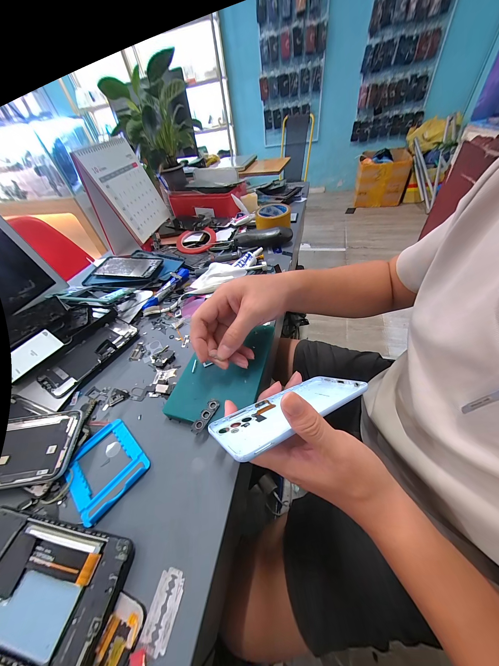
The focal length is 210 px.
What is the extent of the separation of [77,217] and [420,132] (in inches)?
120.82

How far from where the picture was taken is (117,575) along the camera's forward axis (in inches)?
6.77

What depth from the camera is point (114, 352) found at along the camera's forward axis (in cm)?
34.6

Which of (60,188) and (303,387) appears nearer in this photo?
(303,387)

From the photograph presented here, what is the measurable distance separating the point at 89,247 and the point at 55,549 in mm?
2527

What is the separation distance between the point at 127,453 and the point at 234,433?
0.138 metres

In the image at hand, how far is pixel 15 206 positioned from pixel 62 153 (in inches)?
26.15

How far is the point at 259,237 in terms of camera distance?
518 millimetres

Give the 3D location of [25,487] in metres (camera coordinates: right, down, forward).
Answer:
(-0.237, 0.163, 0.226)

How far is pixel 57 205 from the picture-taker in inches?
70.56

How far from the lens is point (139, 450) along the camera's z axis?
0.245 metres

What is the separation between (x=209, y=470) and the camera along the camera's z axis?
0.740 feet

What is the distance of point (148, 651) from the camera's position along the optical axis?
0.153 metres

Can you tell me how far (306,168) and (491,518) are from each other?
9.310ft

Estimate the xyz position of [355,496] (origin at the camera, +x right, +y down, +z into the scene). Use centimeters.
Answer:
(8.5, 13.2, 17.2)

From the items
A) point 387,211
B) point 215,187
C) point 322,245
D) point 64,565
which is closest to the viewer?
point 64,565

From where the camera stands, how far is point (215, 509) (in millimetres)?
203

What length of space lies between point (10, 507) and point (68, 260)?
1.283 metres

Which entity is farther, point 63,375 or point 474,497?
point 63,375

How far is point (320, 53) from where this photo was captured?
1.781m

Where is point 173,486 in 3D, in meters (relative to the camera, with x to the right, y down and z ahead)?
(-0.078, 0.158, 0.220)

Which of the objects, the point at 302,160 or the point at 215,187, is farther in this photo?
the point at 302,160

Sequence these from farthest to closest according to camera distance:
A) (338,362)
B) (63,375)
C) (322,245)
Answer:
(322,245) → (338,362) → (63,375)
